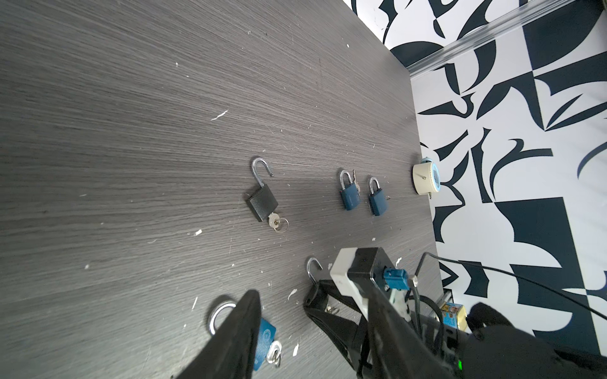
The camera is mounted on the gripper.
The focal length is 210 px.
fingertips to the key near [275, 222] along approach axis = 14.9 centimeters
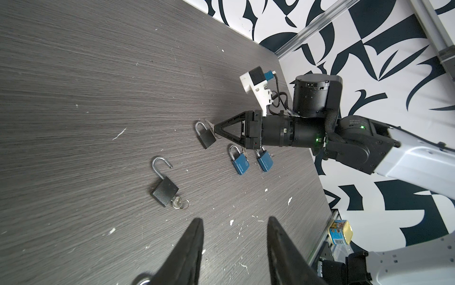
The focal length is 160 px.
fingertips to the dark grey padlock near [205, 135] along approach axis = 22.6 centimeters
